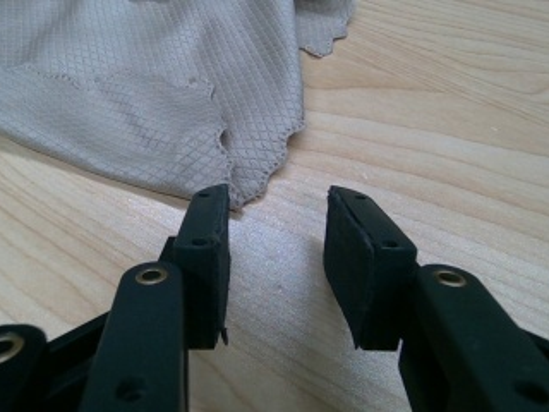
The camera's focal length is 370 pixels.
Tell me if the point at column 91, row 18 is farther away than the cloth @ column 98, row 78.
yep
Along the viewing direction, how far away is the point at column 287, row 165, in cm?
12.8 cm
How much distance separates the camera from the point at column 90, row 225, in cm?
11.2 cm
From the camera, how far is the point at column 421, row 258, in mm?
115 mm
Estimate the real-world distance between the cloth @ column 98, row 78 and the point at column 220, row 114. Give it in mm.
50 mm
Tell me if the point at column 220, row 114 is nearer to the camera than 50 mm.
nope
